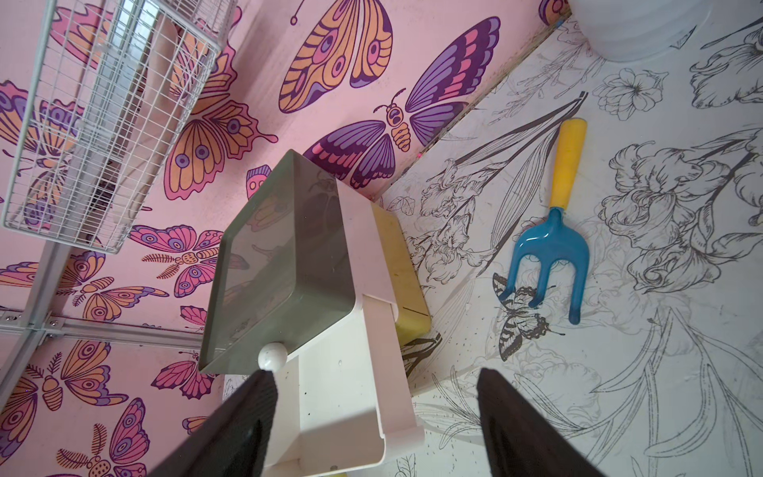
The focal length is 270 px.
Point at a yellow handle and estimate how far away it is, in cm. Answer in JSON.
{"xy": [573, 128], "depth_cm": 30.2}
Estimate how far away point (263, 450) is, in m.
0.089
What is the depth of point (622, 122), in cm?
29.1
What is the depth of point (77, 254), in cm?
51.5
